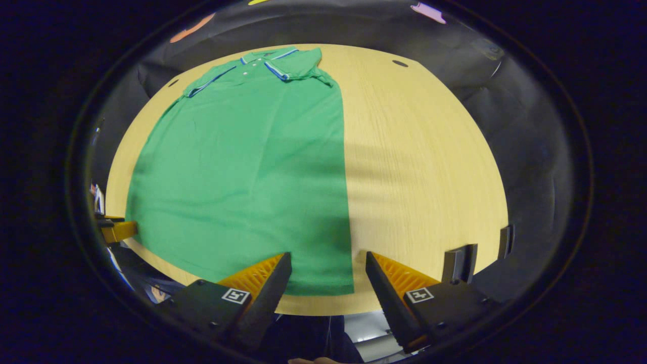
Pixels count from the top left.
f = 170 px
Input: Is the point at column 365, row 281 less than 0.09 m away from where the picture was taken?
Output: no
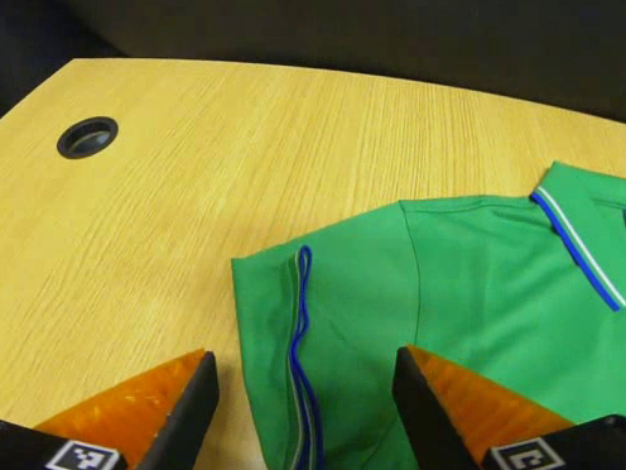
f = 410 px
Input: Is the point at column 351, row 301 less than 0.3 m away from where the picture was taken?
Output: yes
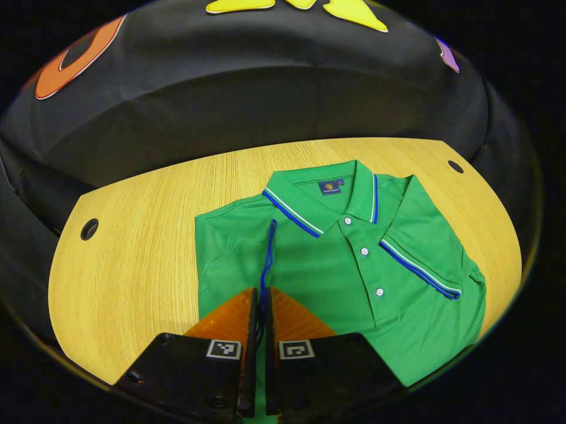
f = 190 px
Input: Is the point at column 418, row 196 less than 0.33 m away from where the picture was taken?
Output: yes
